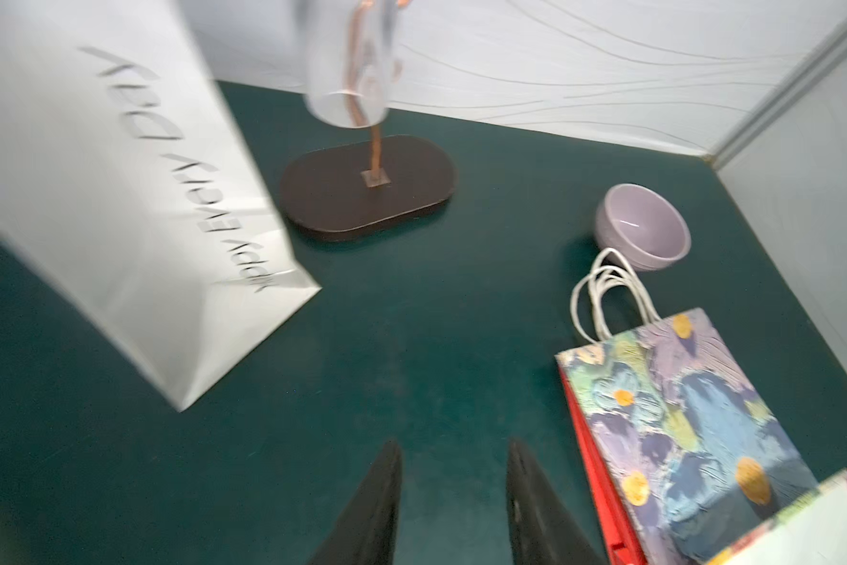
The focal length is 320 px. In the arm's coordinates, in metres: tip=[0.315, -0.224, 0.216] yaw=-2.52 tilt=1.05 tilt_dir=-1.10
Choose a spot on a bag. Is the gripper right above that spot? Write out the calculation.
Bag: at (138, 216)
Spot straight below the gripper: (394, 482)
Error right in the picture ≈ -0.156 m
Error up in the picture ≈ 0.109 m
Picture right, in the arm's axes = (cos(yaw), sin(yaw)) = (cos(-2.52), sin(-2.52)) = (-0.813, -0.582)
Picture up, in the arm's axes = (-sin(yaw), cos(yaw)) = (0.582, -0.813)
Move = error right · picture right + error up · picture up = -0.156 · (-0.813, -0.582) + 0.109 · (0.582, -0.813) = (0.190, 0.002) m
Target = tip + move = (0.315, -0.224) + (0.190, 0.002) = (0.505, -0.222) m
Distance to move = √(0.190² + 0.002²) = 0.190 m
Lined up (within 0.02 m)? 0.190 ≥ 0.02, so no
